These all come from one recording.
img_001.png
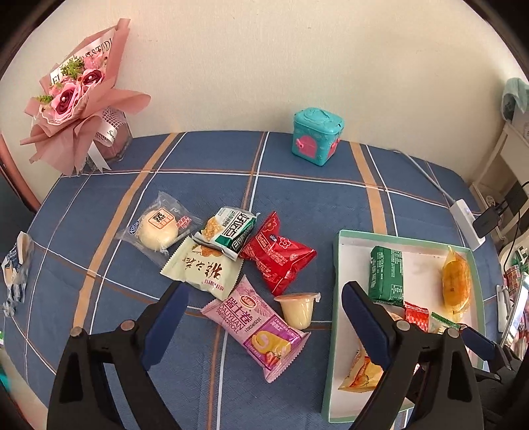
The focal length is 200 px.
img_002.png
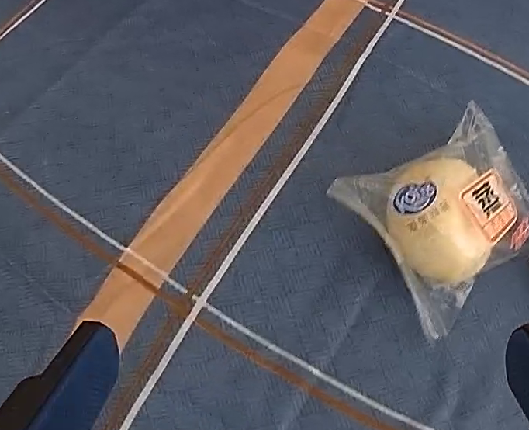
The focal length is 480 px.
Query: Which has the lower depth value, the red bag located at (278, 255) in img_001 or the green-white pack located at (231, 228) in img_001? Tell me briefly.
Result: The red bag is nearer the lens.
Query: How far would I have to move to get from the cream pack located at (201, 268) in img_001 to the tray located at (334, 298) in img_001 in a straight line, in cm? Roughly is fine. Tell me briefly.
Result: I get 16 cm.
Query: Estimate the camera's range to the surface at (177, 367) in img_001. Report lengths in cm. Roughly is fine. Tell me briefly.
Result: Looks like 17 cm.
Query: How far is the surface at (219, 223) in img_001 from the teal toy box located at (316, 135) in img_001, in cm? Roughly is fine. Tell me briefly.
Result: Around 21 cm, point to point.
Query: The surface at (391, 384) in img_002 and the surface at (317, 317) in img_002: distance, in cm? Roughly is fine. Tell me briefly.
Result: Around 5 cm.
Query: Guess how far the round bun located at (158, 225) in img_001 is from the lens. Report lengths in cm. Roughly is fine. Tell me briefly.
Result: Maybe 23 cm.
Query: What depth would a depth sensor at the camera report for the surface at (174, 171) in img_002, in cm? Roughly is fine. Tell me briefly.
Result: Approximately 24 cm.
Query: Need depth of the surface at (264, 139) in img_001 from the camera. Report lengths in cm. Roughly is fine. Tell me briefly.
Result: Close to 40 cm.
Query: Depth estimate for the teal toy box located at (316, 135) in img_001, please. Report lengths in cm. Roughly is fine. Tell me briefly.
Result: 31 cm or so.
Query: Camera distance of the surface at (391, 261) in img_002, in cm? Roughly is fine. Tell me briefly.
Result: Estimated at 22 cm.
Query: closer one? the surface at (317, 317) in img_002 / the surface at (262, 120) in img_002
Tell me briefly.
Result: The surface at (317, 317) in img_002 is closest.
